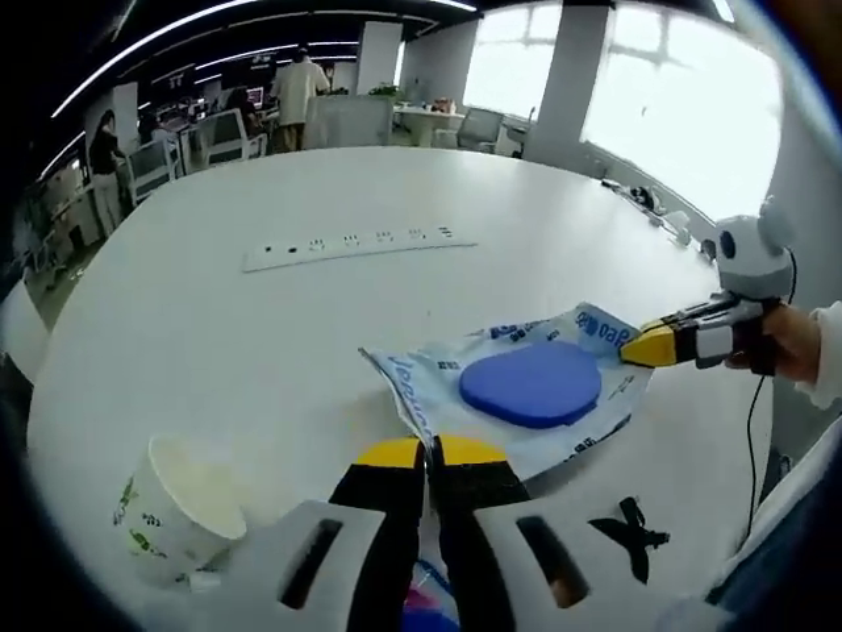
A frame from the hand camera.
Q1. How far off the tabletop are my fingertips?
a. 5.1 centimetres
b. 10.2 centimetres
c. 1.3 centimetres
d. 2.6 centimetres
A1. a

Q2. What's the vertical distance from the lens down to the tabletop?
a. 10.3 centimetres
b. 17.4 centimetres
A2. b

